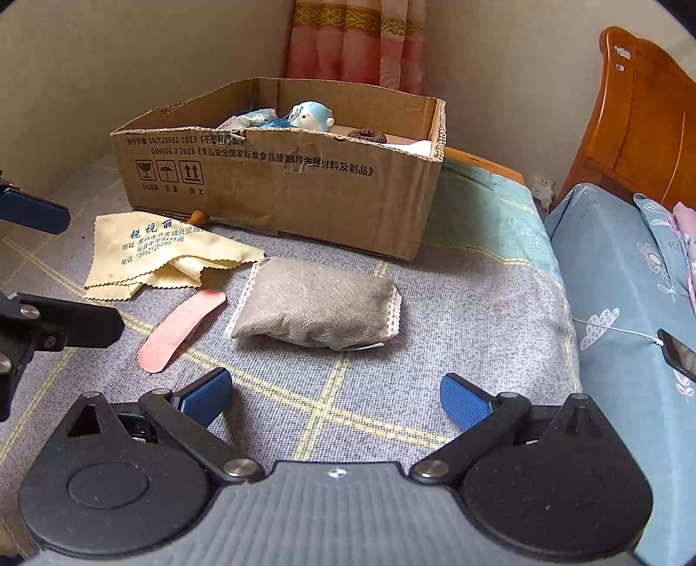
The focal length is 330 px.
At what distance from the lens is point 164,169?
0.20m

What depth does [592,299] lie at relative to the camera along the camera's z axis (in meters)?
0.56

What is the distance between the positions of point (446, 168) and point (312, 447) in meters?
0.32

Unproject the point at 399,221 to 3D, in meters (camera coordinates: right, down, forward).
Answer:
(0.037, -0.046, 0.188)

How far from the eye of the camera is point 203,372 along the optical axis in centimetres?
15.1

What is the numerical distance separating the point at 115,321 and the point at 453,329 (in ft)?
0.56

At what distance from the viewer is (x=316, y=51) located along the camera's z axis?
24.93 inches

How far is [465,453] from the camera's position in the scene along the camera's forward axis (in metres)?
0.07

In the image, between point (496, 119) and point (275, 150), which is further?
point (496, 119)

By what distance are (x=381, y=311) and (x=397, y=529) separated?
0.14 m

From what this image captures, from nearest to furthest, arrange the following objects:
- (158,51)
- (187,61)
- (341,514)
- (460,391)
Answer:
(341,514)
(460,391)
(158,51)
(187,61)

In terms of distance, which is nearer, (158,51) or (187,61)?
(158,51)

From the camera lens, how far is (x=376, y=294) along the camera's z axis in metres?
0.18

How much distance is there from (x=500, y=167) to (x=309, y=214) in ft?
1.06

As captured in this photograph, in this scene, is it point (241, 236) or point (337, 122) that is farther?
point (337, 122)

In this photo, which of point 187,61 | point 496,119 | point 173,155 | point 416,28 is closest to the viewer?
point 173,155

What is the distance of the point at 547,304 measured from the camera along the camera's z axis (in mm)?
195

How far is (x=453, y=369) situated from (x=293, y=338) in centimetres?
8.5

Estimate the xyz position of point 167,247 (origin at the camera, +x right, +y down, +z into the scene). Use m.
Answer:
(-0.112, -0.033, 0.190)

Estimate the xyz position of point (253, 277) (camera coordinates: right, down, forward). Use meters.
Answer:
(-0.051, -0.012, 0.189)

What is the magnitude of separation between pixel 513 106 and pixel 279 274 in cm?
114.3

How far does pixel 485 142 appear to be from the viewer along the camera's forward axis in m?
0.99

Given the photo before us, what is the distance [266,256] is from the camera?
0.689 feet
